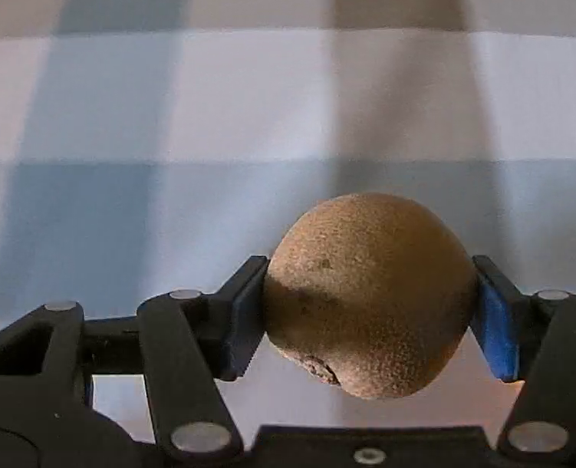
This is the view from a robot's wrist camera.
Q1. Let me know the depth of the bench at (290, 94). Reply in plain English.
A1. Estimated at 8.7 inches.

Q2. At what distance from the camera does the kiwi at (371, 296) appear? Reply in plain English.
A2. The kiwi at (371, 296) sits about 4.8 inches away.

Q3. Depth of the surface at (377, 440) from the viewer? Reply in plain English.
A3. 2.5 inches.

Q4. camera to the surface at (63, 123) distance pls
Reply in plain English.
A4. I'd say 8.7 inches.

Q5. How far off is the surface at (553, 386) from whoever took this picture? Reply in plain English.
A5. The depth is 2.8 inches.

